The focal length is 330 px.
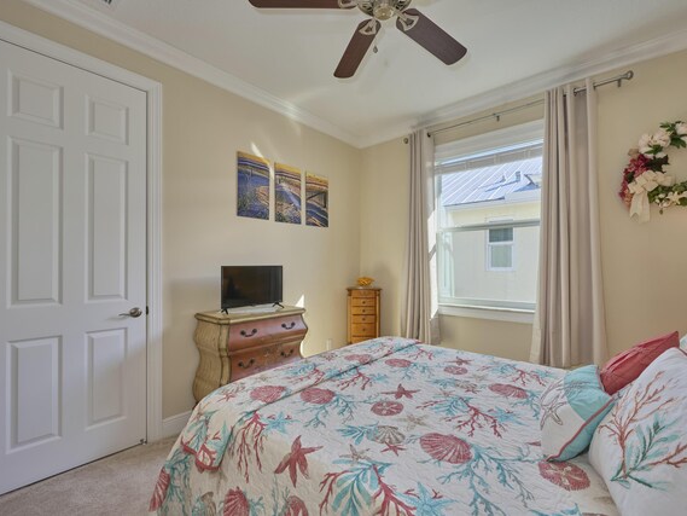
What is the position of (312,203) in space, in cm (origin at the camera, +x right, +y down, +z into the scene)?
(-33, -58, 354)

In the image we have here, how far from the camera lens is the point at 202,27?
89.1 inches

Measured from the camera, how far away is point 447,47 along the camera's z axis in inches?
69.0

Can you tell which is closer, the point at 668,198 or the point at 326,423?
the point at 326,423

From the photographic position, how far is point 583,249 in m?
2.51

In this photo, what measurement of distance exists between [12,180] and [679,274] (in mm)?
4151

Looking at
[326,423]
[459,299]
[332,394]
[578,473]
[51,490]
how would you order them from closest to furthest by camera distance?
[578,473] → [326,423] → [332,394] → [51,490] → [459,299]

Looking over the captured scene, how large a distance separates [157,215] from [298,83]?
1612mm

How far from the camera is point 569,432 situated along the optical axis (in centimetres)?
92

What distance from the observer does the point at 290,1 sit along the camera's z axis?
1.53m

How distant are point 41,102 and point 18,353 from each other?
4.69 feet

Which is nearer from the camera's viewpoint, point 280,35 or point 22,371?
point 22,371

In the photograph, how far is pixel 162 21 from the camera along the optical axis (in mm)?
2223

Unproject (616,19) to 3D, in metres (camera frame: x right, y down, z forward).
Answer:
(1.77, -1.54, 2.06)

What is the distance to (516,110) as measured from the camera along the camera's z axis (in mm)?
2900

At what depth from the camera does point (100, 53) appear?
2.22m

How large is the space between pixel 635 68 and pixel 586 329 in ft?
6.48

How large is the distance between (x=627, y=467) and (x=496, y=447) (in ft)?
1.11

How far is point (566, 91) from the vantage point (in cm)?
256

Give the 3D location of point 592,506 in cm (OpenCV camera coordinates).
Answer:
(58, 58, 74)

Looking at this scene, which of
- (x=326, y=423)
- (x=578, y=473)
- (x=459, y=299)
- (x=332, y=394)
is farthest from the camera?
(x=459, y=299)

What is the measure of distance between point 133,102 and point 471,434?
2799 millimetres
